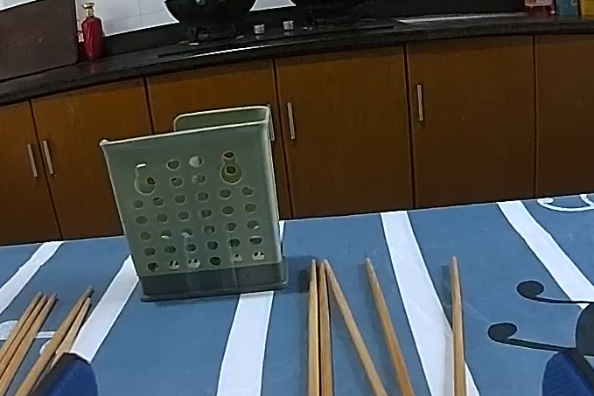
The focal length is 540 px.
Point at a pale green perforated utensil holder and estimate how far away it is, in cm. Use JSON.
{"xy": [195, 189], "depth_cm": 40.6}
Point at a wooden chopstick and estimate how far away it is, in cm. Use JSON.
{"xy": [385, 319], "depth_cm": 38.0}
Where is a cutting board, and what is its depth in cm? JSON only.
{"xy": [35, 35], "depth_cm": 182.6}
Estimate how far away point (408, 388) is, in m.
0.305
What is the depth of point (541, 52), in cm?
151.1
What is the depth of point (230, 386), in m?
0.326
